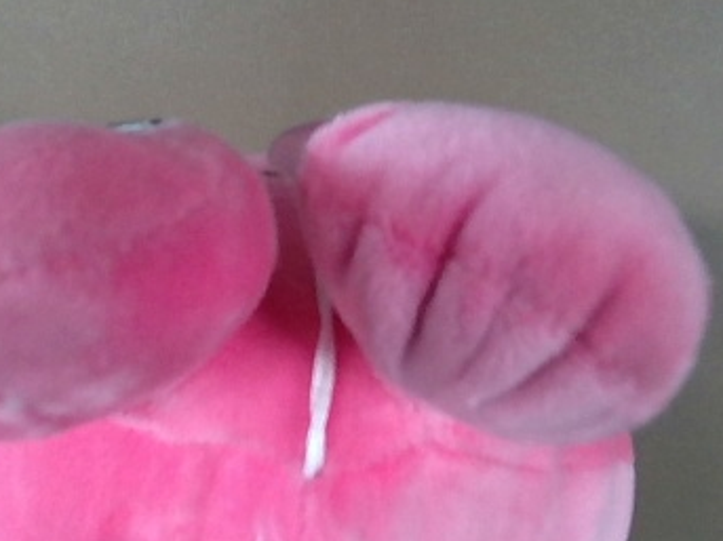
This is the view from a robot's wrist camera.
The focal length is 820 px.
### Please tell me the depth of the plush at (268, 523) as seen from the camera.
12.3 cm

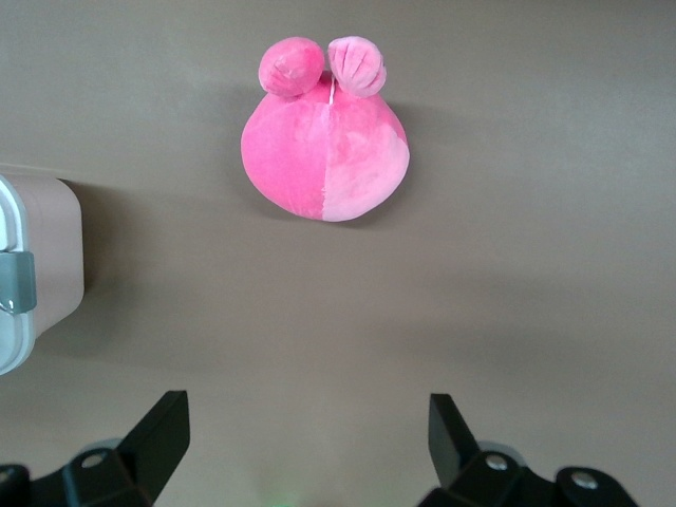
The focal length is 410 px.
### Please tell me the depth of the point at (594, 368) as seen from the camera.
58.8 cm

